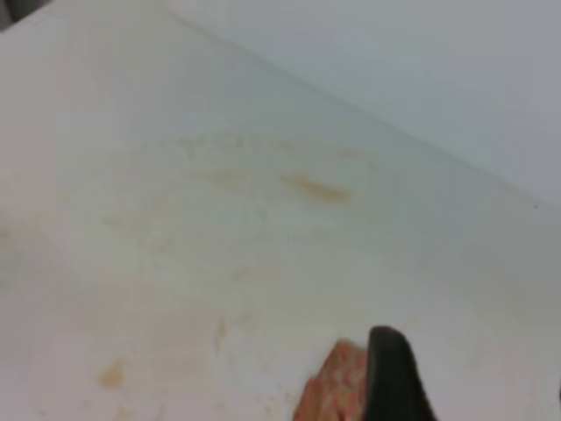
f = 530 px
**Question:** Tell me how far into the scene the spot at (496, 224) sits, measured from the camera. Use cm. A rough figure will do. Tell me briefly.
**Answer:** The spot at (496, 224) lies at roughly 56 cm from the camera.

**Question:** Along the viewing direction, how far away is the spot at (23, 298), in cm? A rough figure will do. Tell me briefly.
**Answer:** Along the camera's viewing axis, the spot at (23, 298) is 46 cm out.

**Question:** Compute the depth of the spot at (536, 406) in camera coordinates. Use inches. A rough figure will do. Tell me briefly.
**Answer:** The estimated depth of the spot at (536, 406) from the camera is 18 in.

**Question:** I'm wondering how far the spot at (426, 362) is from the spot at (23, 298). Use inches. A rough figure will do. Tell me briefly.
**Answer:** As the crow flies, the spot at (23, 298) to the spot at (426, 362) is 14 in.

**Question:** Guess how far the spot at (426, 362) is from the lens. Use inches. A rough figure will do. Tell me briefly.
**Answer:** The distance from the camera to the spot at (426, 362) is 18 in.

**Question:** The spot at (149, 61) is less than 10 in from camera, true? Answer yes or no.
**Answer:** No.

